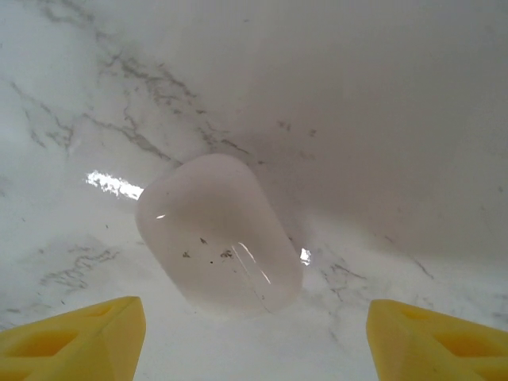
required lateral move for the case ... Left.
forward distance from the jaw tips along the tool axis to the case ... 1.4 cm.
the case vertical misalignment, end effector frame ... Up: 1.7 cm.
